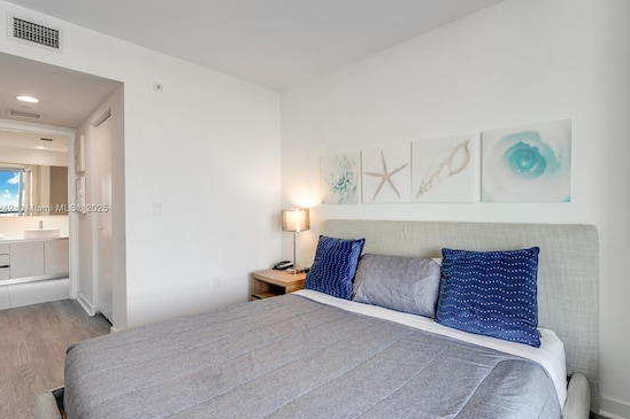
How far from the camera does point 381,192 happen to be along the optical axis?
2848mm

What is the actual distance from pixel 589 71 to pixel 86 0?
3145 mm

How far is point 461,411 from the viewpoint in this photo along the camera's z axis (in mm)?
1110

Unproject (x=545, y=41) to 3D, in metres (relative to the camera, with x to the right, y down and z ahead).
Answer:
(1.42, -1.03, 1.98)

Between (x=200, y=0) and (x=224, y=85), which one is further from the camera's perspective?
(x=224, y=85)

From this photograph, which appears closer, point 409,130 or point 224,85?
point 409,130

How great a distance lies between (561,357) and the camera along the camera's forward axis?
1645 millimetres

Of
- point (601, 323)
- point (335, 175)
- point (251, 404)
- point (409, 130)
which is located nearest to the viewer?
point (251, 404)

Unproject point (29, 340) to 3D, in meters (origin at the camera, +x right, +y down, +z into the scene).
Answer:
(-2.64, 1.21, 3.21)

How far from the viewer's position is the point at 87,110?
3678 mm

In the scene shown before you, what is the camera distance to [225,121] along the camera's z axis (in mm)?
3459

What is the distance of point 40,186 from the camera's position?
6.25 m

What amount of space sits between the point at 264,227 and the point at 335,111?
59.1 inches

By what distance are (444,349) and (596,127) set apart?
151 centimetres

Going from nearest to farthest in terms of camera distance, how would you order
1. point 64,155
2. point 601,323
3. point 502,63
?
point 601,323 → point 502,63 → point 64,155

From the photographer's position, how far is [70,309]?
13.7 ft

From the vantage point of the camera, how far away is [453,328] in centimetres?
182

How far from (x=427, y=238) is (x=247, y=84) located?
8.21ft

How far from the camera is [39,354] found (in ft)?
9.54

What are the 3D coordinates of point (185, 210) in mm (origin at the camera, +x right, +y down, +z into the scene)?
(-1203, 10, 3173)

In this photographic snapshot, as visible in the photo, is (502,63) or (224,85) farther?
(224,85)

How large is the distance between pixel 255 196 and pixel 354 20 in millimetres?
2028

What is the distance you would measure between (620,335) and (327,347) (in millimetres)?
1631
